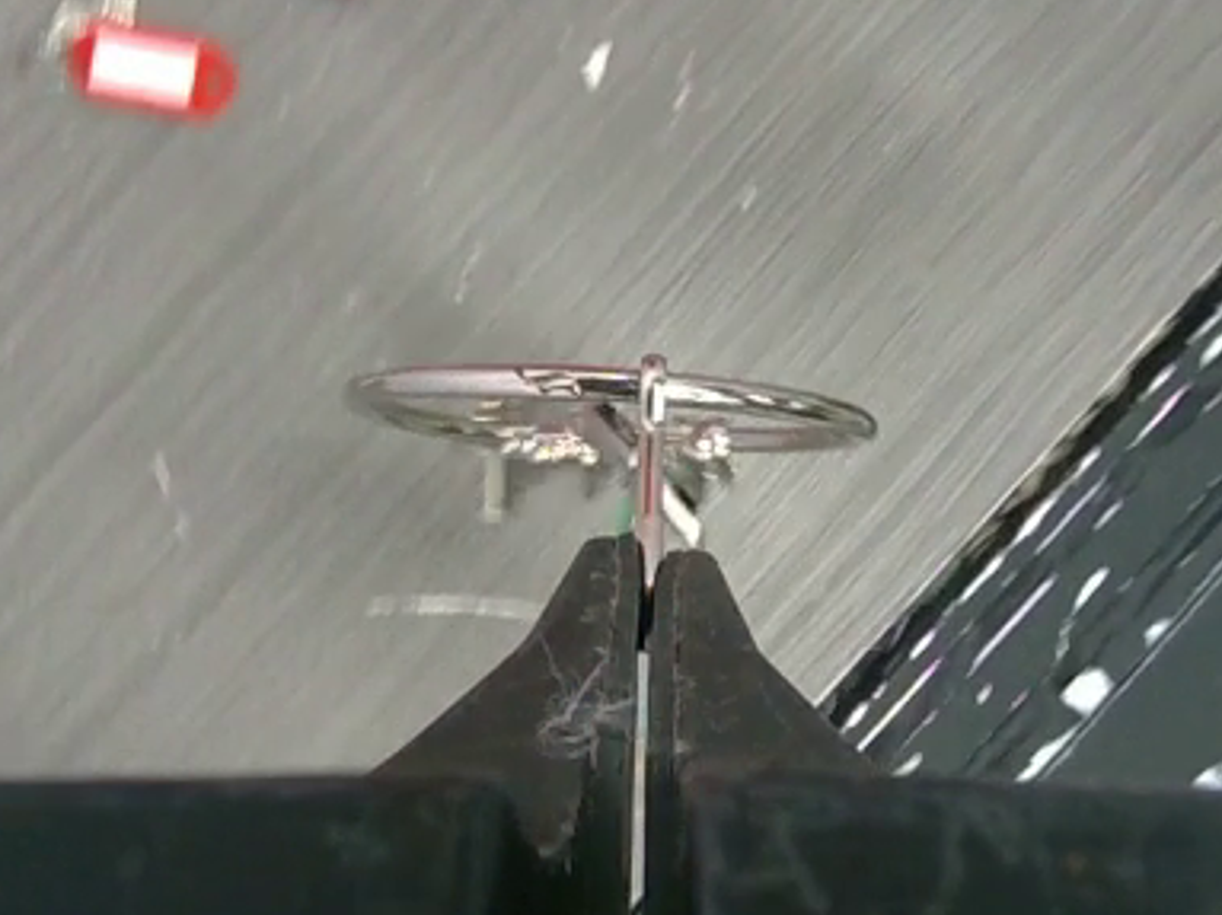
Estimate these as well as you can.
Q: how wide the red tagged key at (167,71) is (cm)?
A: Something like 2.5 centimeters.
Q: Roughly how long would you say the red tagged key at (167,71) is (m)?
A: I'd put the red tagged key at (167,71) at 0.050 meters.
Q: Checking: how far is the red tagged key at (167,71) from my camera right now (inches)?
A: Depth: 14.8 inches.
